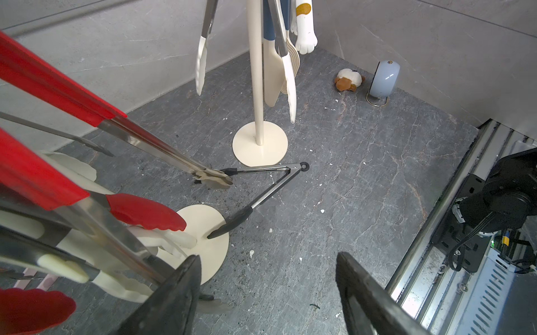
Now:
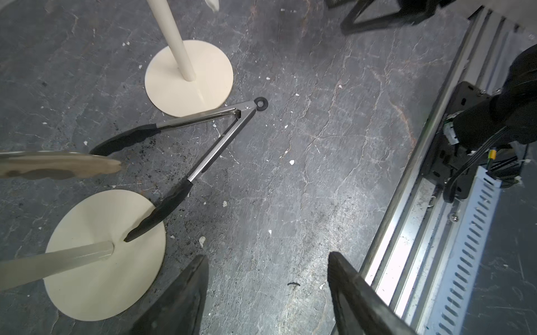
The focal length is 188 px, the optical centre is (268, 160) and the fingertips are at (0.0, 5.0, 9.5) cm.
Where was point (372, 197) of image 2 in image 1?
[386, 252]
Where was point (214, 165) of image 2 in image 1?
[267, 202]
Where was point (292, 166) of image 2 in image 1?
[322, 214]
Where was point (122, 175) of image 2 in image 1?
[209, 196]
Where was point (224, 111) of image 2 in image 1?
[278, 167]
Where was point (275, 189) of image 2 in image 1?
[308, 228]
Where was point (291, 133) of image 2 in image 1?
[324, 190]
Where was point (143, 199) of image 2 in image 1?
[219, 215]
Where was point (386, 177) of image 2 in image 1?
[399, 238]
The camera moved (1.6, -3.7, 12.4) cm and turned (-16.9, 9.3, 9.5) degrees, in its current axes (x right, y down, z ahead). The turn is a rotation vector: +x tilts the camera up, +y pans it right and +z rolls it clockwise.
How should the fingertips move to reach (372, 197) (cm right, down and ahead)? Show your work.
Match in image 1: (386, 252)
Lens distortion: small, but non-square pixels can throw off triangulation
Depth by eye ≈ 27.5 cm
Right of the camera ≈ 15.3 cm
Down from the camera ≈ 5.2 cm
Offset = (right, down, depth) − fingertips = (15.3, 5.2, 27.5) − (0.0, 5.0, 9.5) = (15.3, 0.2, 18.0) cm
Would the fingertips close on that exact spot? no
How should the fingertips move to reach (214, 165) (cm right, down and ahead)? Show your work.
Match in image 1: (267, 202)
Lens distortion: small
Without the rotation = (267, 202) rotated by (16.9, -9.3, -9.5) degrees = (239, 148)
Parallax in x = 239 − 214 = 25 px
Pixels from centre = 239 − 268 = -29 px
Depth = (focal length × move right − pixels from centre × move ahead) ÷ parallax = (188 × 1.6 − (-29) × 12.4) ÷ 25 = (300.8 − (-359.6)) ÷ 25 = 660.4 ÷ 25 = 26.4 cm
Right of the camera = (x − centre x) × depth ÷ focal length = (214 − 268) × 26.4 ÷ 188 = -7.6 cm
Down from the camera = (y − centre y) × depth ÷ focal length = (165 − 160) × 26.4 ÷ 188 = 0.7 cm
Offset = (right, down, depth) − fingertips = (-7.6, 0.7, 26.4) − (0.0, 5.0, 9.5) = (-7.6, -4.3, 16.9) cm
Would the fingertips close on that exact spot? no
